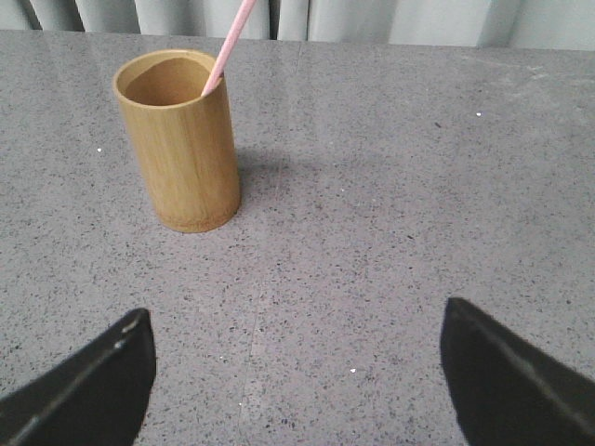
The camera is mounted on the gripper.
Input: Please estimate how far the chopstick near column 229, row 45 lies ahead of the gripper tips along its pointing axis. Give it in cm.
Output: 22.7 centimeters.
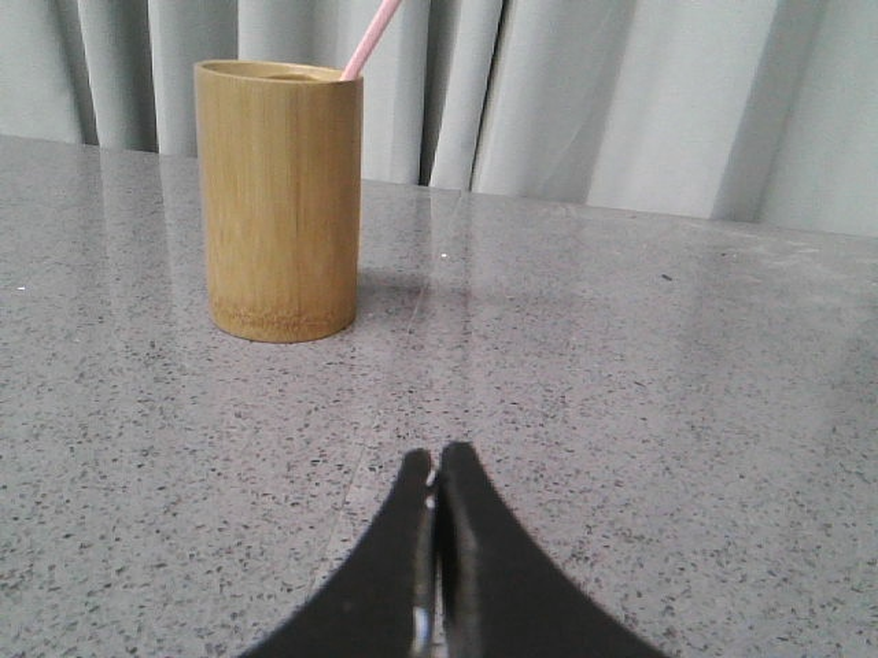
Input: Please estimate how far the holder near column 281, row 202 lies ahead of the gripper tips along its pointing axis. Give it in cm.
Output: 20.8 centimeters.
